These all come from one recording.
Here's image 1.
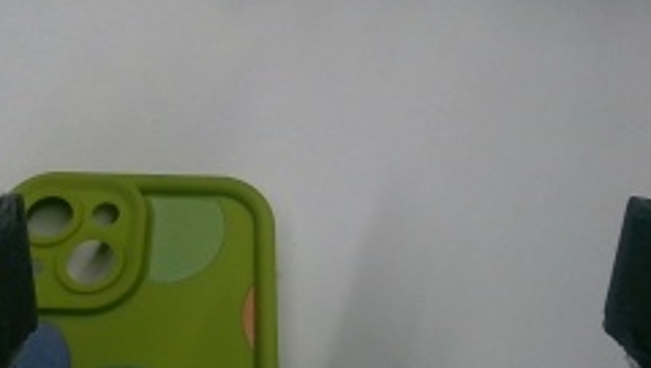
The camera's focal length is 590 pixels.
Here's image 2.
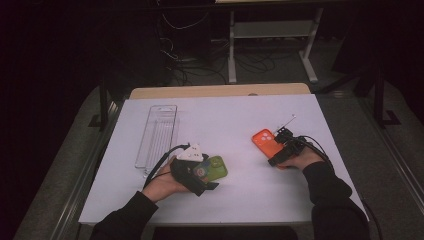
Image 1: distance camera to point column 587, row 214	19.6 centimeters
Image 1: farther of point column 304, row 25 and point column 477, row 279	Point column 304, row 25
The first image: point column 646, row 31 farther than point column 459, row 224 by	6.4 centimeters
